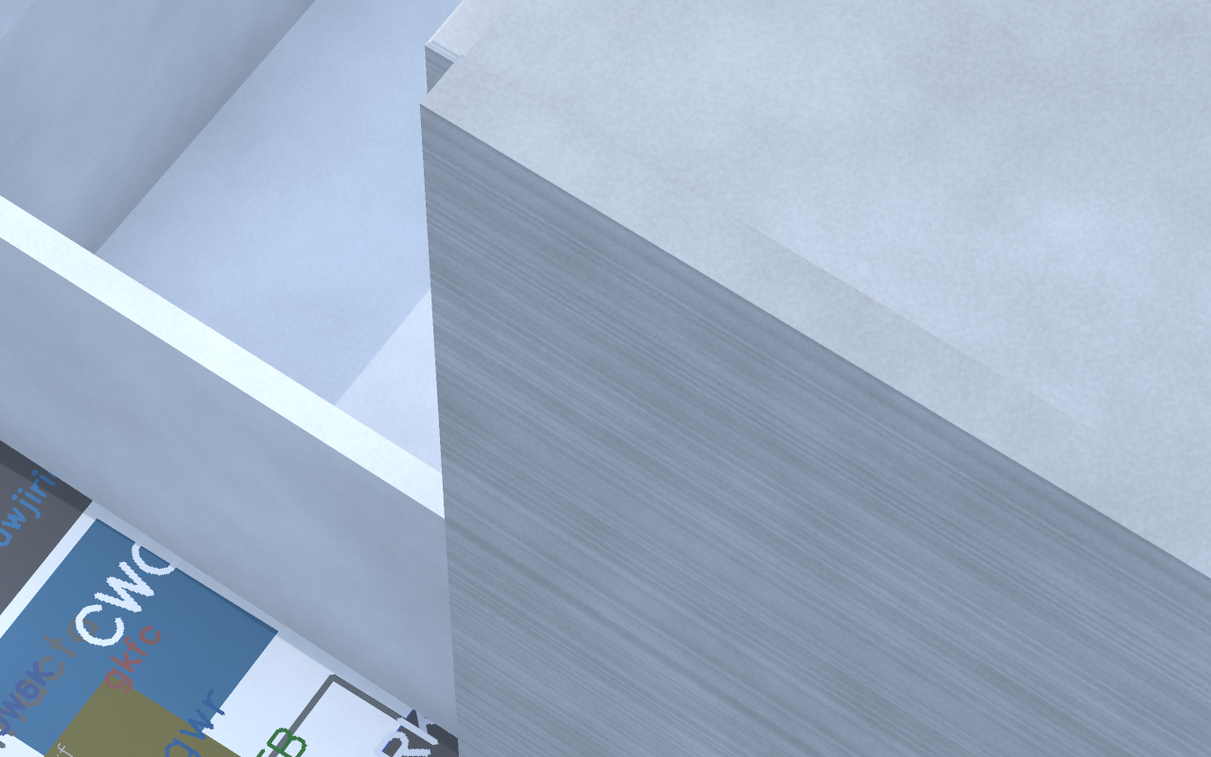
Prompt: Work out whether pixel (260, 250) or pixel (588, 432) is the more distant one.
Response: pixel (260, 250)

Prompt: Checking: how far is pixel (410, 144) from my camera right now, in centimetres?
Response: 94.4

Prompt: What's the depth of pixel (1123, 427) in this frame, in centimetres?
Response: 56.1

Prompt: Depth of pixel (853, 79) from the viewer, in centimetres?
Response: 58.9

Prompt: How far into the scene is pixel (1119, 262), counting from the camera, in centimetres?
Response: 57.4

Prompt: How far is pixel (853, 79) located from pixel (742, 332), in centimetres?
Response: 4.4

